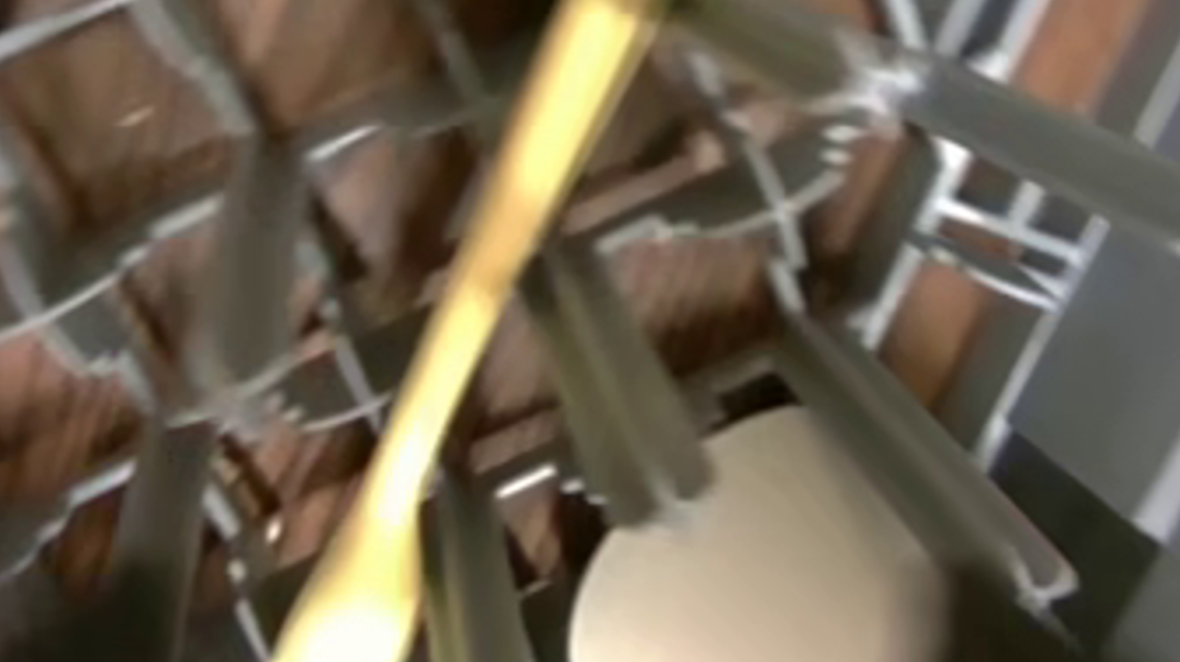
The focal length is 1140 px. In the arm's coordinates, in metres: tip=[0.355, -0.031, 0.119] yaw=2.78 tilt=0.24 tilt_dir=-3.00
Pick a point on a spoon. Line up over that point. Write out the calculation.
Spoon: at (474, 316)
Spot straight below the gripper: (412, 183)
Offset right in the image ~ 0.007 m
Offset up in the image ~ -0.015 m
Image right, in the arm's axes = (cos(yaw), sin(yaw)) = (cos(2.78), sin(2.78)) = (-0.935, 0.354)
Image up, in the arm's axes = (-sin(yaw), cos(yaw)) = (-0.354, -0.935)
Move = offset right * image right + offset up * image up = 0.007 * (-0.935, 0.354) + (-0.015) * (-0.354, -0.935) = (-0.001, 0.017) m
Target = tip + move = (0.355, -0.031) + (-0.001, 0.017) = (0.354, -0.014) m
Distance to move = sqrt((-0.001)**2 + 0.017**2) = 0.017 m
Already lined up (within 0.02 m)? 0.017 < 0.02, so yes
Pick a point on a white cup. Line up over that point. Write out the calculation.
White cup: at (754, 621)
Spot straight below the gripper: (412, 183)
Offset right in the image ~ 0.045 m
Offset up in the image ~ -0.054 m
Image right, in the arm's axes = (cos(yaw), sin(yaw)) = (cos(2.78), sin(2.78)) = (-0.935, 0.354)
Image up, in the arm's axes = (-sin(yaw), cos(yaw)) = (-0.354, -0.935)
Move = offset right * image right + offset up * image up = 0.045 * (-0.935, 0.354) + (-0.054) * (-0.354, -0.935) = (-0.023, 0.066) m
Target = tip + move = (0.355, -0.031) + (-0.023, 0.066) = (0.332, 0.035) m
Distance to move = sqrt((-0.023)**2 + 0.066**2) = 0.070 m
Already lined up (within 0.02 m)? 0.070 >= 0.02, so no
